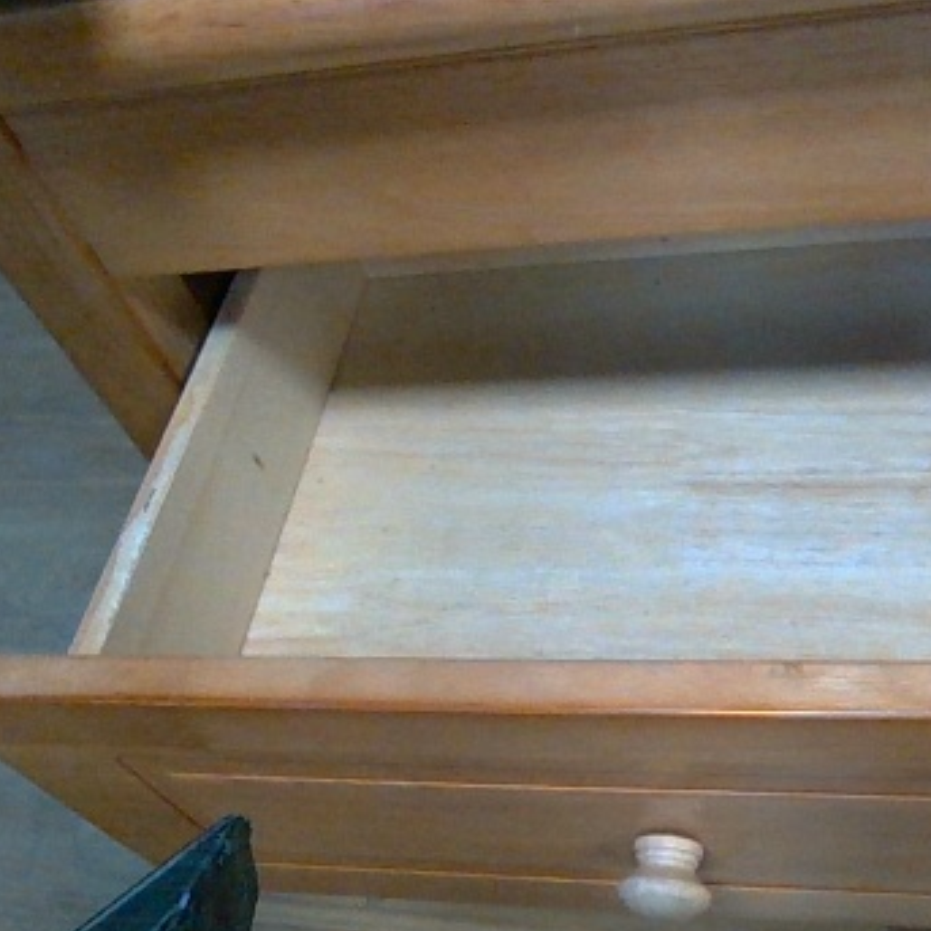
### in gripper-cam coordinates, is the knob an up move or a down move?
down

### Distance of the knob from the lens (centimetres)? Leave out the unit.
28

### how far is the hand from the drawer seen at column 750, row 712 at the finger tips
[centimetres] Leave out the unit.
13

